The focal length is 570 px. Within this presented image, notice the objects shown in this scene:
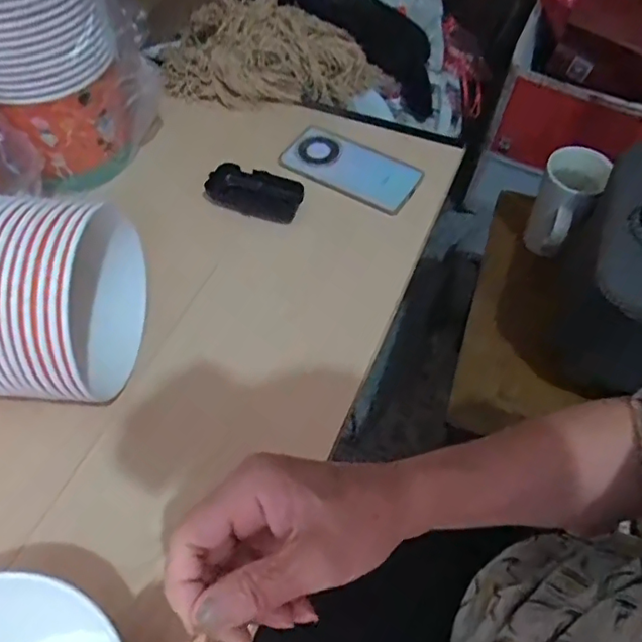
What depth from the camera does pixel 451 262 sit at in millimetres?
1257

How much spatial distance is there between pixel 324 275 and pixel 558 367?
1.092ft

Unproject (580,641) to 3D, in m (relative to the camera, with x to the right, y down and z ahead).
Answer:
(0.168, 0.207, 0.365)

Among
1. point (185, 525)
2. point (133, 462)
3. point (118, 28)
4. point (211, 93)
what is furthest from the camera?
point (211, 93)

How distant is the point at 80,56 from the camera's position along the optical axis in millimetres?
543

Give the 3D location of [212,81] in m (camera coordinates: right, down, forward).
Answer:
(-0.140, -0.310, 0.732)

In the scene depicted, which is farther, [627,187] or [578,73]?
[578,73]

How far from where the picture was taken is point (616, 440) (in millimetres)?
362

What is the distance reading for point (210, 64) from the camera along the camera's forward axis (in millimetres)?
723

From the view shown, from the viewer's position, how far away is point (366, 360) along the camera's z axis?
548mm

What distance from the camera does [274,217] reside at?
631 mm

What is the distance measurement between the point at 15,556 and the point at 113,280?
24.2 cm

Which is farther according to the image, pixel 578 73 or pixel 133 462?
pixel 578 73

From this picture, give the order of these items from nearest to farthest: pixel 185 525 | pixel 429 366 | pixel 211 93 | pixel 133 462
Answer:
pixel 185 525
pixel 133 462
pixel 211 93
pixel 429 366

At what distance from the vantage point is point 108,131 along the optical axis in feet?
2.063

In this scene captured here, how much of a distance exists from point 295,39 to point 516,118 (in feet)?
2.055

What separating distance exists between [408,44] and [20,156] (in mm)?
757

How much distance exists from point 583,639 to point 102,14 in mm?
654

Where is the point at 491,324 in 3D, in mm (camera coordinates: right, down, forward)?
(223, 5, 743)

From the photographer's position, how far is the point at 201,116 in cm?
71.7

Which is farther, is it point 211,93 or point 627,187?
point 211,93

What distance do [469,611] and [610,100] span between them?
976mm

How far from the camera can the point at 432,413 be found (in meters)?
1.176
